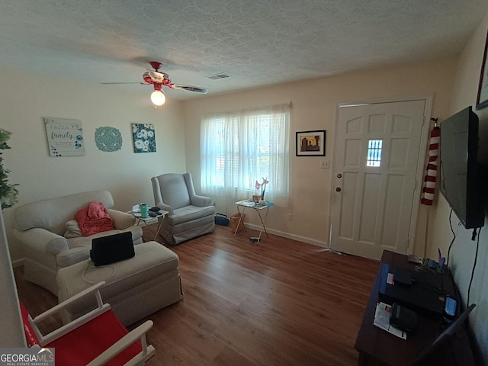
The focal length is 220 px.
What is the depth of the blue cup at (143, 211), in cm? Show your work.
Edge pixels: (143, 203), (145, 218)
True size ≈ 21.4 cm
Size in the image = √((145 − 143)² + (218 − 203)²) = 15 px
Distance from the camera = focal length × true size ÷ size in the image = 220 × 21.4 ÷ 15 = 313.9 cm
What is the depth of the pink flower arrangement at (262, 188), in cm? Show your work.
Edge pixels: (265, 177), (259, 199)
True size ≈ 38.3 cm
Size in the image = √((265 − 259)² + (199 − 177)²) = 23 px
Distance from the camera = focal length × true size ÷ size in the image = 220 × 38.3 ÷ 23 = 366.3 cm
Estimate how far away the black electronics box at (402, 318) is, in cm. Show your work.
Edge pixels: (390, 313), (417, 324)
True size ≈ 15.7 cm
Size in the image = √((417 − 390)² + (324 − 313)²) = 29 px
Distance from the camera = focal length × true size ÷ size in the image = 220 × 15.7 ÷ 29 = 119.1 cm
